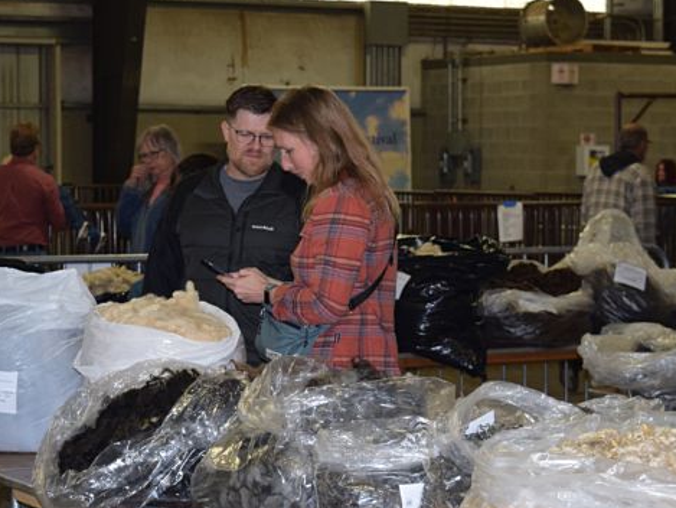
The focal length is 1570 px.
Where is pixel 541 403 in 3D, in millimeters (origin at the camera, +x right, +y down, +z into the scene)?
(333, 245, 2583)

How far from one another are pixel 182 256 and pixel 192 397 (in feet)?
4.20

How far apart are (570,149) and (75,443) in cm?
1230

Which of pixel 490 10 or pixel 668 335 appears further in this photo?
pixel 490 10

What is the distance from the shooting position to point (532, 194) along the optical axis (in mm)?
13230

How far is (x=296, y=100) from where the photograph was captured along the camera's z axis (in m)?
3.53

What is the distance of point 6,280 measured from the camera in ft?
11.5

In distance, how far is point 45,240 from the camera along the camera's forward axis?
836 cm

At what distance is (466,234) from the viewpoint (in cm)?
1083

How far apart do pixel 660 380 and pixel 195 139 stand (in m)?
11.1

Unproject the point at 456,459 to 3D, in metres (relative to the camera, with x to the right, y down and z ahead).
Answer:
(0.19, 0.32, 2.47)

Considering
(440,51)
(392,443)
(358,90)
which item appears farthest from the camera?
(440,51)

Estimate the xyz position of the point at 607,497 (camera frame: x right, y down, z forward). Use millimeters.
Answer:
(355, 320, 2078)

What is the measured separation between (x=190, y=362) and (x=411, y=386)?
59 centimetres

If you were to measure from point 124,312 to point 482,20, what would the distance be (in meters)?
13.8

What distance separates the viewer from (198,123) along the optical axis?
15.6m

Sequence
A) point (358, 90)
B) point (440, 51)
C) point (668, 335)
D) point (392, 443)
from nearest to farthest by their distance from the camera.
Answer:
1. point (392, 443)
2. point (668, 335)
3. point (358, 90)
4. point (440, 51)

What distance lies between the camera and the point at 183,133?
1541 centimetres

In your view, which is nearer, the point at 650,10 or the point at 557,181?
the point at 557,181

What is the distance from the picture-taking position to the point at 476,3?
1710cm

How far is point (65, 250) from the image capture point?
11.9 meters

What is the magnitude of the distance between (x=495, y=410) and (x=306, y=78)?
1364cm

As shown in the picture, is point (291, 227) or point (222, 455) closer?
point (222, 455)
